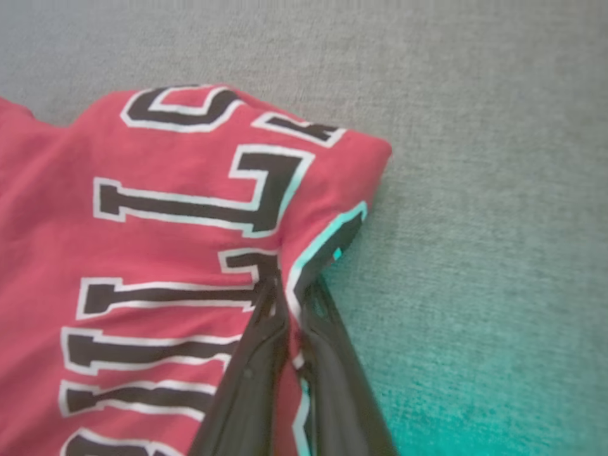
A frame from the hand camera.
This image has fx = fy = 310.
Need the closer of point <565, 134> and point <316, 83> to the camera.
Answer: point <565, 134>
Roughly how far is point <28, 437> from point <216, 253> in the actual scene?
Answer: about 76 millimetres
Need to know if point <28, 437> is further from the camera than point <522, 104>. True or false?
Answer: false
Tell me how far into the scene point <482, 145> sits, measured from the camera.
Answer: about 107 millimetres
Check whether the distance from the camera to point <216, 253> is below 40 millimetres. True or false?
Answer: false
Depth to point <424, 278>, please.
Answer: about 93 millimetres
